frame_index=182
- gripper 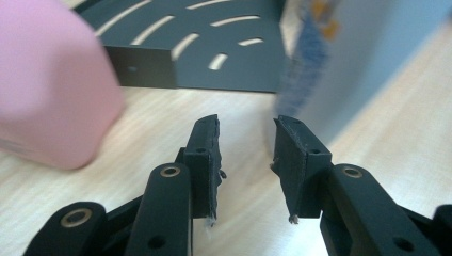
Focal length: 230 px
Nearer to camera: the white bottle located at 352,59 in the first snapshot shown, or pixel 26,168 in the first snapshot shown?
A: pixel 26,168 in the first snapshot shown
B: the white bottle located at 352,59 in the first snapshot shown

B

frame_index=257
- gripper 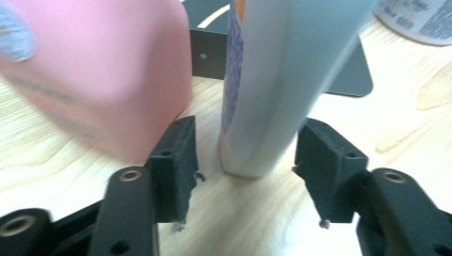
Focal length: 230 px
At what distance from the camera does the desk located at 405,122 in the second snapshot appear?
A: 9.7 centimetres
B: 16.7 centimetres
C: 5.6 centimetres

B

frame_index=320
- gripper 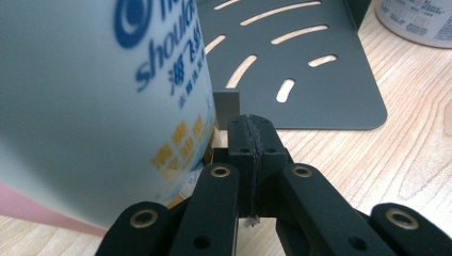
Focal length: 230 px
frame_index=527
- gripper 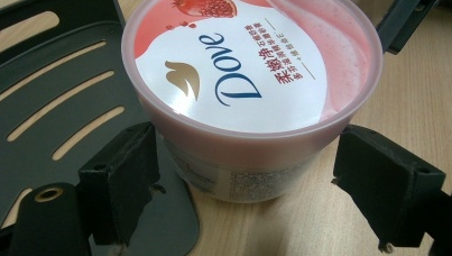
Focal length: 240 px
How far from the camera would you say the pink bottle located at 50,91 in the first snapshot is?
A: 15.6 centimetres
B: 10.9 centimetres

B

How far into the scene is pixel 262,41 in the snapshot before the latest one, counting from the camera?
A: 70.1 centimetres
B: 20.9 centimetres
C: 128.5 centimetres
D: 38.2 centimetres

B

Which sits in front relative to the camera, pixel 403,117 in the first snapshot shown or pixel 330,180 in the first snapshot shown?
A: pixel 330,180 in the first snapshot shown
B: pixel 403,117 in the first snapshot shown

A

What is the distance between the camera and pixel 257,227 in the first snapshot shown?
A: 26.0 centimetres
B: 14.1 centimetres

B

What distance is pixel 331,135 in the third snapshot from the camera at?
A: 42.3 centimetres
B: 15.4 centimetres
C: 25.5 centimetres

B

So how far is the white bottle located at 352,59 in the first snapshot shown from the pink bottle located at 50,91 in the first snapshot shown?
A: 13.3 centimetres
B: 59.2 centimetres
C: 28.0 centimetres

A

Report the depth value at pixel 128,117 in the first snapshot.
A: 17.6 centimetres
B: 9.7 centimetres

A

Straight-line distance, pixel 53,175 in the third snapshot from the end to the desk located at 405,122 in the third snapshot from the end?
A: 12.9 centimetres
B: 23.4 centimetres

B

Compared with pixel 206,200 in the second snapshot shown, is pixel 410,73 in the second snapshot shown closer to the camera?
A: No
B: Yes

A

